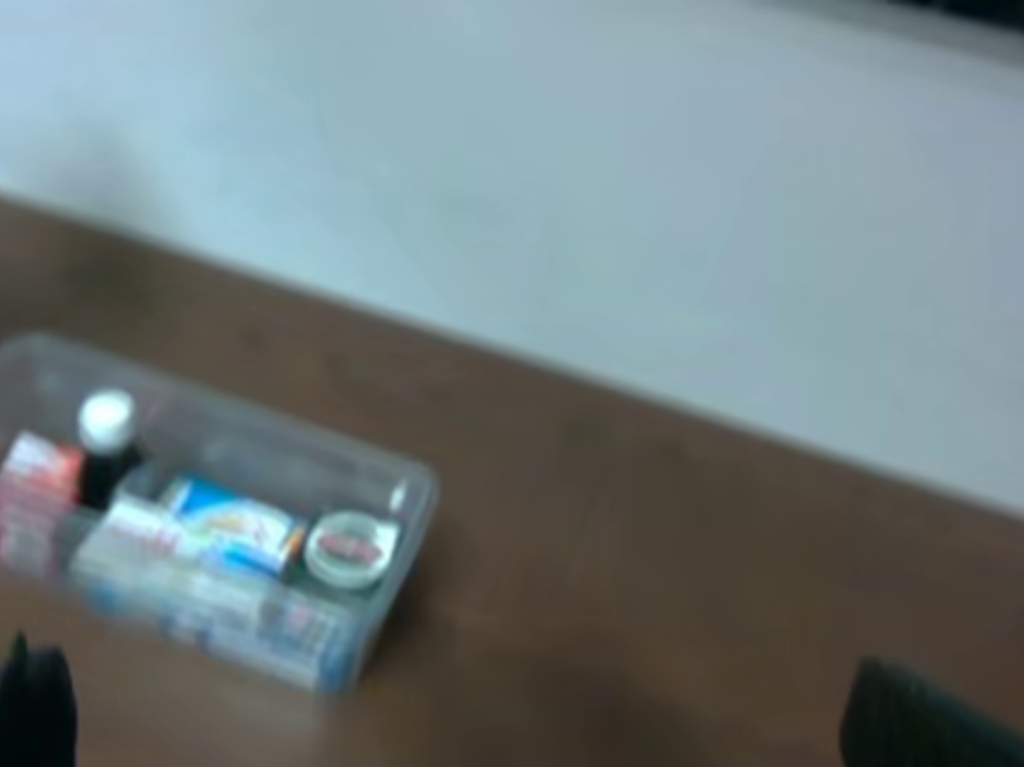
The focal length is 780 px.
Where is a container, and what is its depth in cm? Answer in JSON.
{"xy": [316, 472], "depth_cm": 55.3}
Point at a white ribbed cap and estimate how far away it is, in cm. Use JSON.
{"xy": [109, 419], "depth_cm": 48.5}
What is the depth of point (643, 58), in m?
0.617
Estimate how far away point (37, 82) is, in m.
0.783
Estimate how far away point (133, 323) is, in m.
0.757
